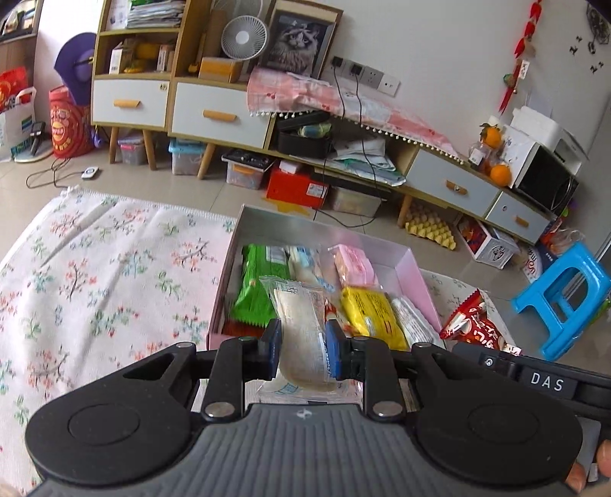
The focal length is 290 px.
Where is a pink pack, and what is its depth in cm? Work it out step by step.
Location: (355, 270)
Endpoints: (338, 273), (370, 262)
Size in the image = √((370 − 338)² + (273 − 262)²) = 34 px
Physical size ≈ 4.1 cm
Distance = focal length × physical size ÷ size in the image = 290 × 4.1 ÷ 34 = 35.0 cm
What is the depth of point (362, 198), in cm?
108.3
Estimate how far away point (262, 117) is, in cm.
85.5
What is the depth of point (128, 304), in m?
0.242
